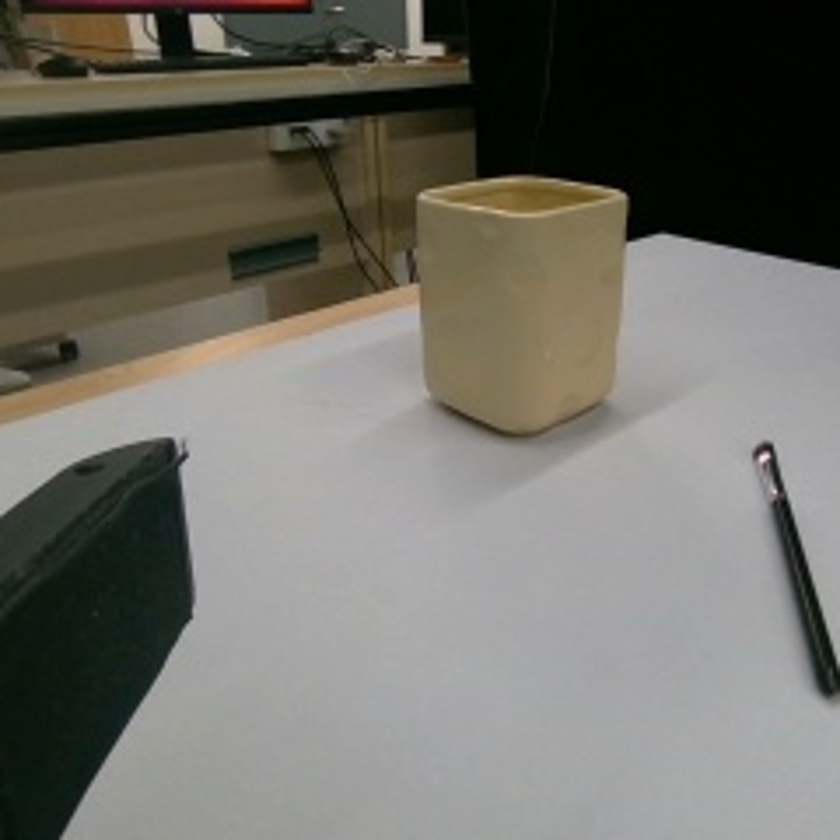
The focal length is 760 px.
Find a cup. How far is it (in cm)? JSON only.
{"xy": [519, 236], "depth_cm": 32.2}
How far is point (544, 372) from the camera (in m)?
0.356
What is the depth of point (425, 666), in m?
0.240
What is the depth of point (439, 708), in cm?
22.4
